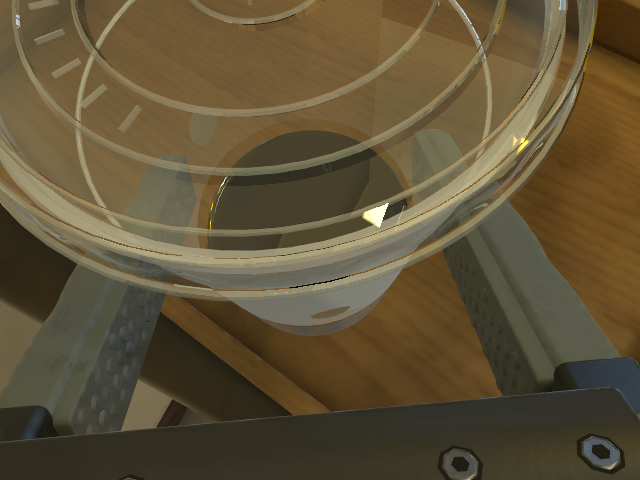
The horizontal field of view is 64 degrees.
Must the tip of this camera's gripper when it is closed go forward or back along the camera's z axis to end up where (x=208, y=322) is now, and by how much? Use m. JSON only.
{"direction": "forward", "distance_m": 0.078}

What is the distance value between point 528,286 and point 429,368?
182 millimetres

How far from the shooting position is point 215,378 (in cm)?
28.0

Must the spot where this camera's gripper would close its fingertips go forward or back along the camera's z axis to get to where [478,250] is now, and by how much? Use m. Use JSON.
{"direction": "back", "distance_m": 0.060}

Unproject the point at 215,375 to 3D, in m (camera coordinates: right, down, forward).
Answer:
(-0.057, 0.074, 0.280)

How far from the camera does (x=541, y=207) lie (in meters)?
0.29

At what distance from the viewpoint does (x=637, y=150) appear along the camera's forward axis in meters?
0.31

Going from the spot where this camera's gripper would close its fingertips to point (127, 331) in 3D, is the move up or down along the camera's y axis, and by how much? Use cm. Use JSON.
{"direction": "down", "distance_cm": 4.2}

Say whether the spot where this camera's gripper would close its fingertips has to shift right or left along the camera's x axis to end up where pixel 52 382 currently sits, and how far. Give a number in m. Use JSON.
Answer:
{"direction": "left", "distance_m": 0.038}

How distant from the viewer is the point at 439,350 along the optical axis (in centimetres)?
26.9

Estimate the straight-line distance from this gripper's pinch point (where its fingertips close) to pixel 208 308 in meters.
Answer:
0.14

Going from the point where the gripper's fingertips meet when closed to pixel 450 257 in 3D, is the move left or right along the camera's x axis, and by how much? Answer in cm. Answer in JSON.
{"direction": "right", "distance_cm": 3.7}

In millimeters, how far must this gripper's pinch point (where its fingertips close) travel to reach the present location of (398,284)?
135

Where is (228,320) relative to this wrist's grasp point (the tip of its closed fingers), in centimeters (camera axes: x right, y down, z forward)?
(-4.4, 6.8, 11.4)

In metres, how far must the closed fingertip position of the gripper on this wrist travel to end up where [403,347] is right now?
0.14

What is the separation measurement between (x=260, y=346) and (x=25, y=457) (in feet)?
0.70

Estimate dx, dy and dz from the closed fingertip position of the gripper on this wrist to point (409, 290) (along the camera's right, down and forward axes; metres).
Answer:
(0.055, 0.051, 0.115)

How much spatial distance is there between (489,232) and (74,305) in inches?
3.40

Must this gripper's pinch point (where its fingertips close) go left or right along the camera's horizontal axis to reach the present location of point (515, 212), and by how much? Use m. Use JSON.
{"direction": "right", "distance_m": 0.050}

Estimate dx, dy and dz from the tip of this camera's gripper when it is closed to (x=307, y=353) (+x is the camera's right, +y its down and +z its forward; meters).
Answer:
(-0.001, 0.084, 0.105)
